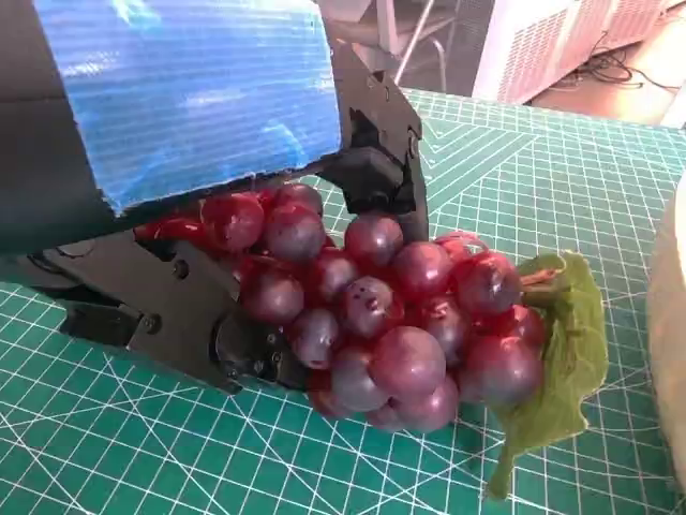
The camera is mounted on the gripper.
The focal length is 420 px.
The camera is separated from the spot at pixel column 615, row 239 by 20.9 cm.
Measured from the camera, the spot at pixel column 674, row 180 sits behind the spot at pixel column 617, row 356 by 8.4 cm.
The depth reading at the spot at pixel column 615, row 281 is 18.9 cm.
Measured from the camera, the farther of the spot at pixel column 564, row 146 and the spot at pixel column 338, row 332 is the spot at pixel column 564, row 146.
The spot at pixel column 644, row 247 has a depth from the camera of 20.6 cm.
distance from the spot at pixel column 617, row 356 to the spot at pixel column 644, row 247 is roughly 7.5 cm
